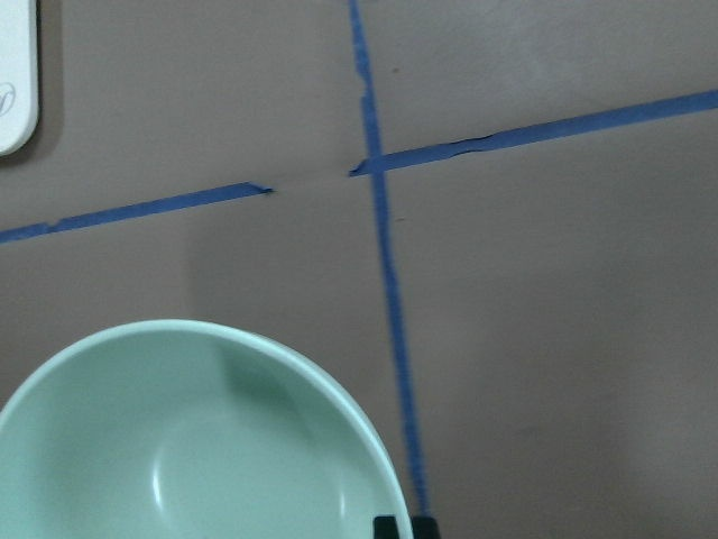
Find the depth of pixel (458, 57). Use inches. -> The z-distance from the camera to pixel (458, 57) is 12.7 in.
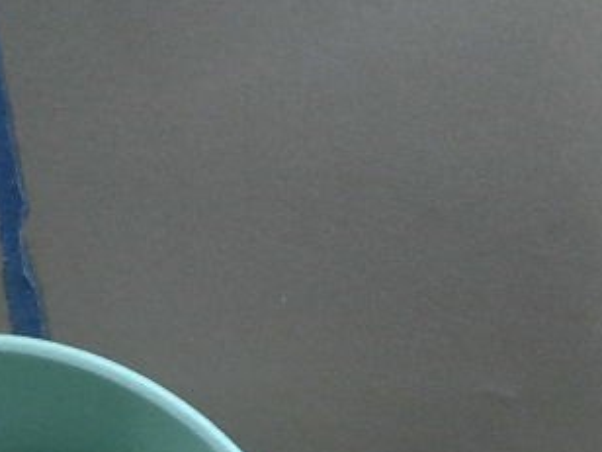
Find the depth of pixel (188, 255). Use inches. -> The z-distance from the camera to pixel (188, 255) is 8.6 in.
